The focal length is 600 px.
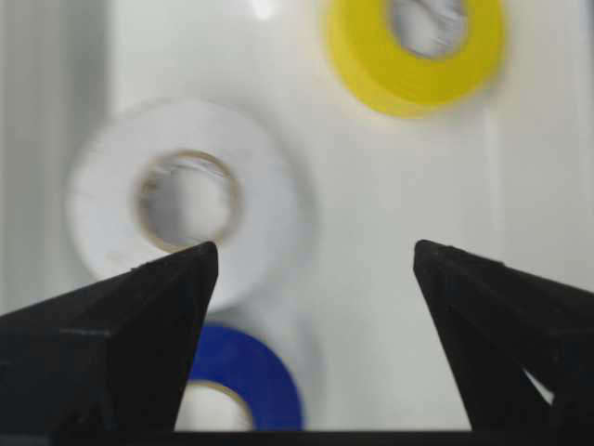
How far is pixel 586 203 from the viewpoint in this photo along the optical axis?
235 mm

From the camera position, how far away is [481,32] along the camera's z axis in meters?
0.238

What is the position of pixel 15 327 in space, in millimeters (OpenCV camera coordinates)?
(-41, 14, 90)

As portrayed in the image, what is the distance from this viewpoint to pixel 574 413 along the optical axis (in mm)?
81

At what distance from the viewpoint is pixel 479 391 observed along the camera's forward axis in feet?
0.390

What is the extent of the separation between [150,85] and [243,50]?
3.9 centimetres

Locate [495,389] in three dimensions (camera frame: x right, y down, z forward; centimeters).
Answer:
(4.0, 3.1, 11.8)

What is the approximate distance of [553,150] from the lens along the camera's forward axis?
243mm

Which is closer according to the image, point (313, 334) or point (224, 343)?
point (224, 343)

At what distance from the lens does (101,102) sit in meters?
0.222

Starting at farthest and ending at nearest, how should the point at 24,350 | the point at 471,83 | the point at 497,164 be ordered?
1. the point at 497,164
2. the point at 471,83
3. the point at 24,350

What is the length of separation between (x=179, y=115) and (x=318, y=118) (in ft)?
0.201

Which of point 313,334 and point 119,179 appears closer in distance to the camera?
point 119,179

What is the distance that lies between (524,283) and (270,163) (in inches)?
4.90

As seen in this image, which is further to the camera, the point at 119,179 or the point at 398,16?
the point at 398,16

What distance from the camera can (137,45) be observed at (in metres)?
0.227

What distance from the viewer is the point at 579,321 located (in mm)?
90

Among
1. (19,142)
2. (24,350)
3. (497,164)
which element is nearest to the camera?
(24,350)

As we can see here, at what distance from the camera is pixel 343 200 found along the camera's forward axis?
9.64 inches

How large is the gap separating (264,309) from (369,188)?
66 millimetres

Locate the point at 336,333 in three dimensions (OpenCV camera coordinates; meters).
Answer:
(0.017, 0.040, 0.241)

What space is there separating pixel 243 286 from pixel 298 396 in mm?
44
